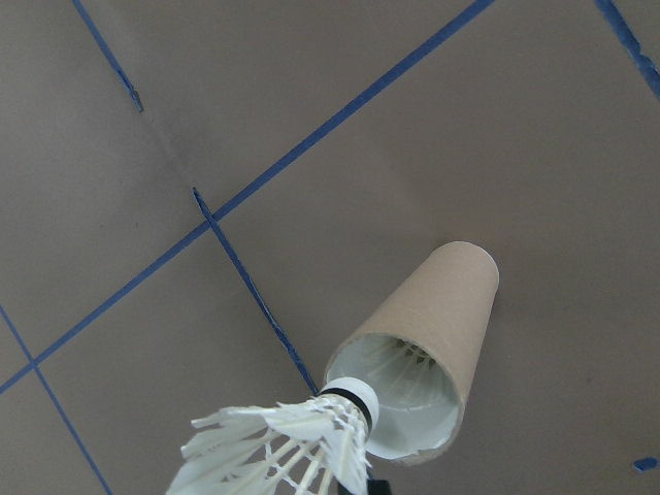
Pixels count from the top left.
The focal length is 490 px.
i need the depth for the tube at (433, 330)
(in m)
Approximately 0.227 m
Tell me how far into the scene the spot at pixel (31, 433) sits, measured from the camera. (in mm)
Approximately 742 mm
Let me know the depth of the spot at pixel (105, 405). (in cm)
Approximately 65.8 cm
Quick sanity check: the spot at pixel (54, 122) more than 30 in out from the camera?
No
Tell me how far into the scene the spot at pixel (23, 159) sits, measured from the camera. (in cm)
Approximately 62.2 cm
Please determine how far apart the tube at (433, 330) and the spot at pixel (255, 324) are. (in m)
Approximately 0.332 m
